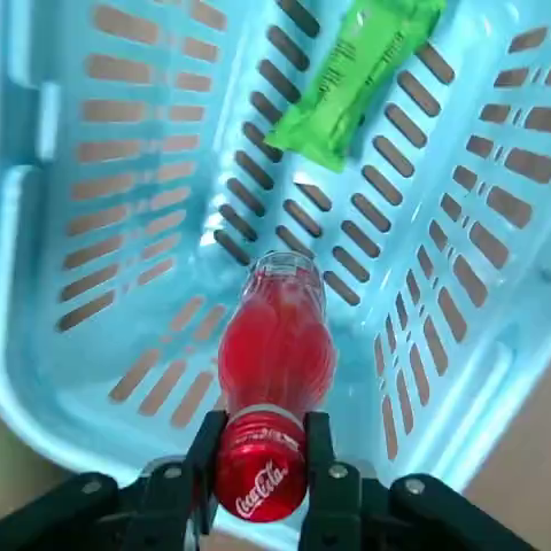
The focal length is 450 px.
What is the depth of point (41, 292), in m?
0.215
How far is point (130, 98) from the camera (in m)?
0.222
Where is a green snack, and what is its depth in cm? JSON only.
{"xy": [361, 75], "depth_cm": 26.1}
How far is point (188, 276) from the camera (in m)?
0.361
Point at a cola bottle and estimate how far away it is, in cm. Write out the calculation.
Pixel: (269, 357)
Edge pixels: (221, 386), (327, 389)
Apparent size = √((327 − 221)² + (389 − 386)²) = 106 px
Actual size ≈ 4.1 cm
Depth = focal length × actual size ÷ apparent size = 450 × 4.1 ÷ 106 = 17.4 cm
